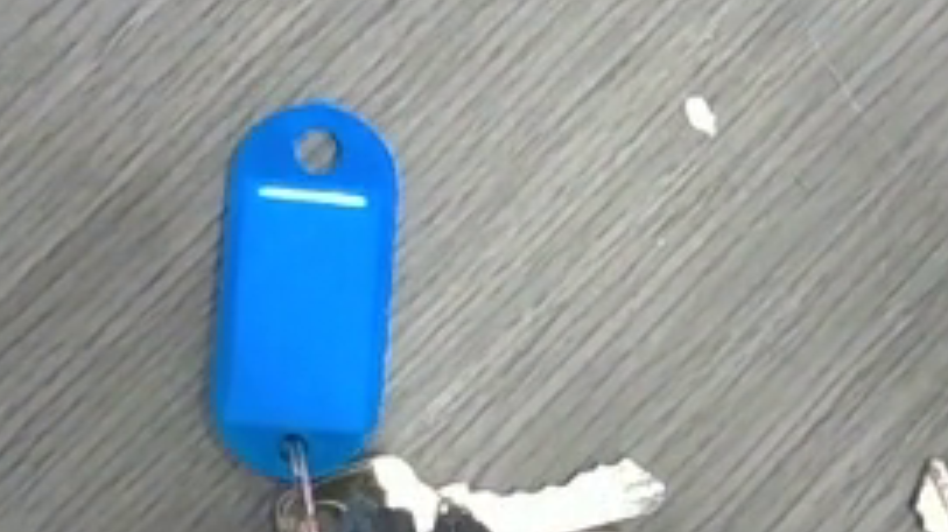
Q: Find the true width of the blue-tagged key at (302, 278). [cm] Number only.
A: 2.2
Q: How long is the blue-tagged key at (302, 278) from one end to the other (cm)? Number only.
A: 4.8
Q: Depth to the blue-tagged key at (302, 278), please. [cm] Number only.
A: 17.4
